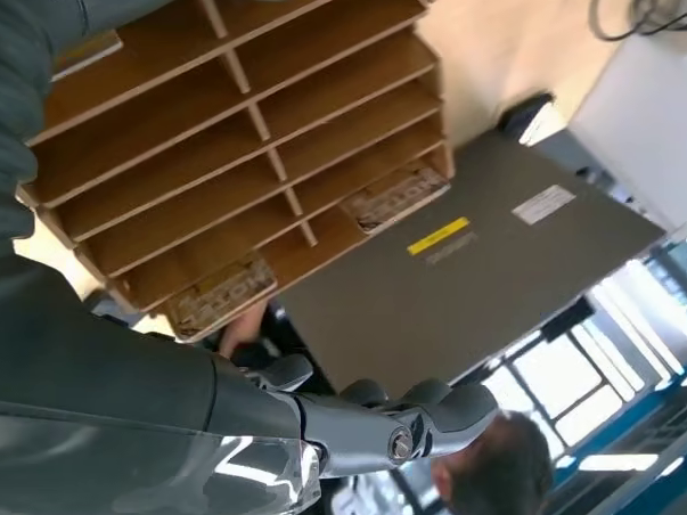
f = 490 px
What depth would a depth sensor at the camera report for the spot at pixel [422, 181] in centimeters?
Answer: ~25.9cm
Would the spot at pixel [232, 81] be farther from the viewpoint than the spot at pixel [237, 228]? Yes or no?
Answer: no
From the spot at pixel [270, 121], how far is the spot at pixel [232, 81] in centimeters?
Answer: ~2.6cm
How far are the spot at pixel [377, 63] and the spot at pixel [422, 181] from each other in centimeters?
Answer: ~6.3cm
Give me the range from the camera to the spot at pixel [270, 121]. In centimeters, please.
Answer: ~22.8cm
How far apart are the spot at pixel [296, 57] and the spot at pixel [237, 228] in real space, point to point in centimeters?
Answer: ~9.2cm
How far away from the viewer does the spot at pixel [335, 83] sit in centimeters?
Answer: ~23.6cm
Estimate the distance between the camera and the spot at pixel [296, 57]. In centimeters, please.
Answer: ~21.5cm
